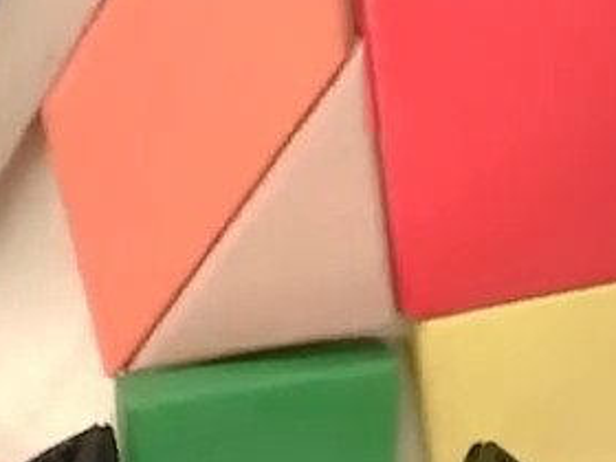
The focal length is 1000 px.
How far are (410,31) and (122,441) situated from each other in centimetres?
6.1

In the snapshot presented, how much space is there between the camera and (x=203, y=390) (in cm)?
12.3

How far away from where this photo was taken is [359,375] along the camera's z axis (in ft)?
0.411

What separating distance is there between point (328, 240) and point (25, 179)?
39 mm

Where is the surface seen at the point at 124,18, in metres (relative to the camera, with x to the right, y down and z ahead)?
(-0.021, -0.024, 0.112)

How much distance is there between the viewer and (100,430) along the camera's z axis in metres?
0.123

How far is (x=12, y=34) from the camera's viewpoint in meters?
0.113

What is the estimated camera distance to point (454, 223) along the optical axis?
12.4cm

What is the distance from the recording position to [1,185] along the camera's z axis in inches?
4.80

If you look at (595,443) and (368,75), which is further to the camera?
(595,443)

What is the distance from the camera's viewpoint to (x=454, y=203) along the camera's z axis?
123 mm

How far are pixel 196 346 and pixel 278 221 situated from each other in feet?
0.064

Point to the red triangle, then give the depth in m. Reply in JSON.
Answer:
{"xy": [584, 69], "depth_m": 0.121}

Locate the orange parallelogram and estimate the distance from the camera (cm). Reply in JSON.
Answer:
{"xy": [210, 69], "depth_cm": 11.4}

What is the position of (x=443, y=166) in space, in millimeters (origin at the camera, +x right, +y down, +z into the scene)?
(16, -8, 122)

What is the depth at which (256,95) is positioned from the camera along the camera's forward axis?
4.56 inches

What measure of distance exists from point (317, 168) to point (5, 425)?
57 mm
